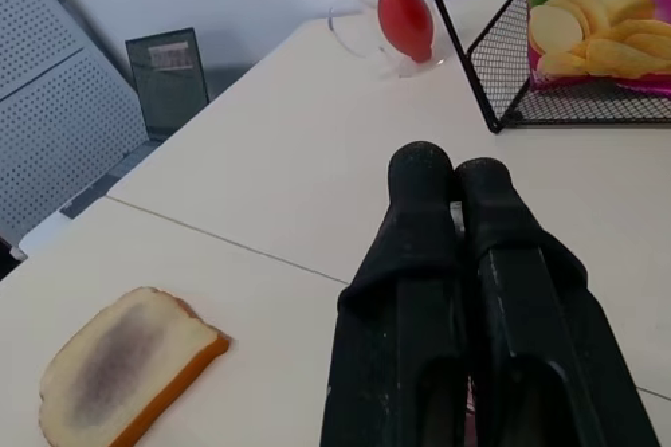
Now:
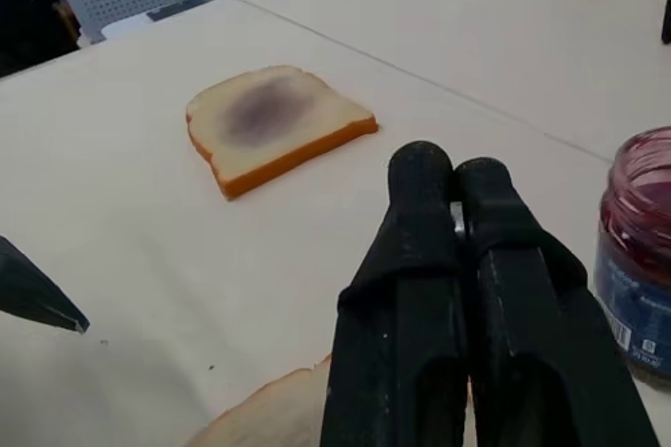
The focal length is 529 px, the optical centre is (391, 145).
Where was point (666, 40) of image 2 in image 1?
[495, 130]
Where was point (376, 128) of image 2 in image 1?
[227, 345]
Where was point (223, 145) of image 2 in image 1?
[69, 431]
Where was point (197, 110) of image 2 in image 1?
[50, 384]
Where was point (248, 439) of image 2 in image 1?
out of view
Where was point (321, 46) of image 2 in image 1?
[182, 240]
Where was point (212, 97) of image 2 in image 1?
[67, 358]
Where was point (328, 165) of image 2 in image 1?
[180, 417]
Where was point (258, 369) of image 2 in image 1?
out of view
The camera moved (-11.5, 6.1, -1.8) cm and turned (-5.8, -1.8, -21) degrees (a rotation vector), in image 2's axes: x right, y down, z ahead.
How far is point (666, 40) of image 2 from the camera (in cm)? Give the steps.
Same point in image 1: (495, 130)
Lens distortion: small
Corrected for the turn = (495, 130) rotated by (5.8, 1.8, 21) degrees = (521, 119)
Parallax in x = 521 - 666 = -145 px
Pixels from centre = 521 - 391 = 130 px
Depth = (focal length * move right - pixels from centre * move ahead) / parallax = (529 * (-11.5) - 130 * (-1.8)) / (-145) = (-6083.5 - (-234)) / (-145) = -5849.5 / (-145) = 40.3 cm
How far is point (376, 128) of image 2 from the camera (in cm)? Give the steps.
Same point in image 1: (227, 345)
Lens distortion: small
Corrected for the turn = (227, 345) rotated by (5.8, 1.8, 21) degrees = (200, 220)
Parallax in x = 200 - 376 = -176 px
Pixels from centre = 200 - 391 = -191 px
Depth = (focal length * move right - pixels from centre * move ahead) / parallax = (529 * (-11.5) - (-191) * (-1.8)) / (-176) = (-6083.5 - 343.8) / (-176) = -6427.3 / (-176) = 36.5 cm
